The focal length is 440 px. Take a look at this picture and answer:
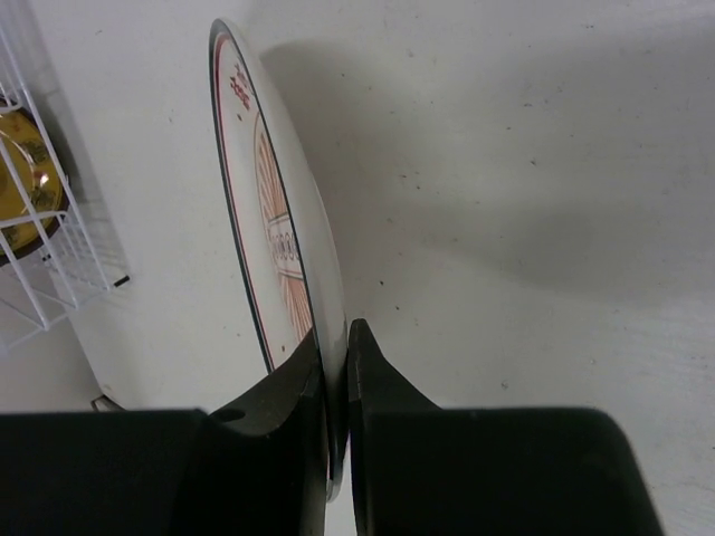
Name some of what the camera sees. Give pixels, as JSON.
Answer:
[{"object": "plate", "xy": [280, 247]}]

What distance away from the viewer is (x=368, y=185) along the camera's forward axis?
0.182 metres

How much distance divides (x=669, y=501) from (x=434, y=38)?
18.0 cm

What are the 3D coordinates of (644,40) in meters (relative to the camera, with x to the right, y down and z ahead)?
(0.072, -0.059, 0.111)

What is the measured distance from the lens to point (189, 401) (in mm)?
435

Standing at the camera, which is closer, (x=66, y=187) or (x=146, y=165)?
(x=146, y=165)

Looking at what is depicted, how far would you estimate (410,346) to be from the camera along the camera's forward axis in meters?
0.204

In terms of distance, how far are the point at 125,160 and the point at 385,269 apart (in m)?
0.236

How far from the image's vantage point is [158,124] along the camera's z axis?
0.898 ft

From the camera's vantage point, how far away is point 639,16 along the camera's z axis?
10.9 centimetres

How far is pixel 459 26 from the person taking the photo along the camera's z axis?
13.8 cm

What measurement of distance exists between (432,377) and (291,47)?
0.517 ft

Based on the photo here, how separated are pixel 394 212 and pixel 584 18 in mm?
89

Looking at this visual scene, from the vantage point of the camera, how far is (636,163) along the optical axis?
0.400ft

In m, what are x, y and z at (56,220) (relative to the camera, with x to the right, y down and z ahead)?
(-0.273, -0.046, 0.393)

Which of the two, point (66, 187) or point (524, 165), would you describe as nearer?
point (524, 165)

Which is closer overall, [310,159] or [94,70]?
[310,159]

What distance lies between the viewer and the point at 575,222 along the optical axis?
138 millimetres
